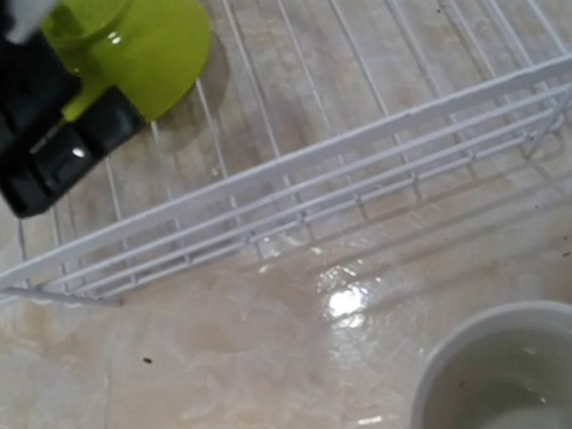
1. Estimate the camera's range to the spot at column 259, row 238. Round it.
32 centimeters
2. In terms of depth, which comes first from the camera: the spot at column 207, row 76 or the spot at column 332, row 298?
the spot at column 332, row 298
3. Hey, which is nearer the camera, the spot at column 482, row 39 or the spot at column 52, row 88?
the spot at column 52, row 88
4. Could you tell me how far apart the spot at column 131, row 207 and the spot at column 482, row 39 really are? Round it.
23 centimeters
